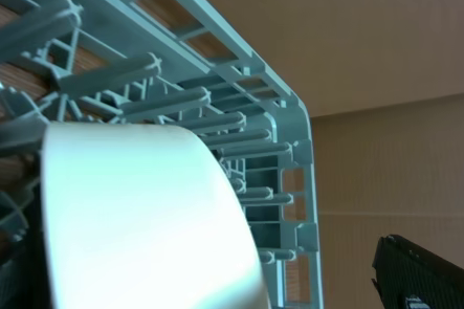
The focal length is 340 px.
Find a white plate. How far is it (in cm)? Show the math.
Pixel: (151, 249)
Opposite edges: (44, 220), (245, 220)
Apparent span = 245 − 44 = 201 px
Real span ≈ 4.9 cm
Depth = focal length × real span / apparent span = 340 × 4.9 / 201 = 8.3 cm
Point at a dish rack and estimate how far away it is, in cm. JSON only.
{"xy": [135, 65], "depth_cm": 18.0}
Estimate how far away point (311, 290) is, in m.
0.346
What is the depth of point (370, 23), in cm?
36.1
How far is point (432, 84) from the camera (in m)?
0.498
